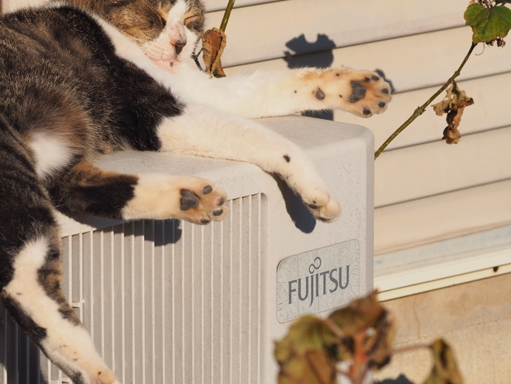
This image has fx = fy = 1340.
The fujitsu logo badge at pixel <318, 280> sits 115 centimeters from the camera.
